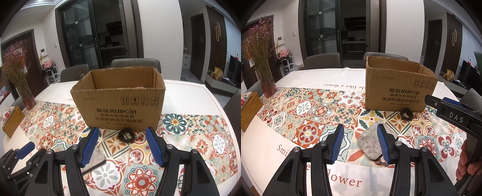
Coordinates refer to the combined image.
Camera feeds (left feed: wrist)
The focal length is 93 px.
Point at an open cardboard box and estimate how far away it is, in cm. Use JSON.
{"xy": [120, 108], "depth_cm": 21.9}
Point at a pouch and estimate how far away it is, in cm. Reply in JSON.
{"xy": [97, 158], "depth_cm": 20.9}
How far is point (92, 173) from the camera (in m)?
0.18
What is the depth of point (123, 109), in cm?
21.9
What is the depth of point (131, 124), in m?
0.25
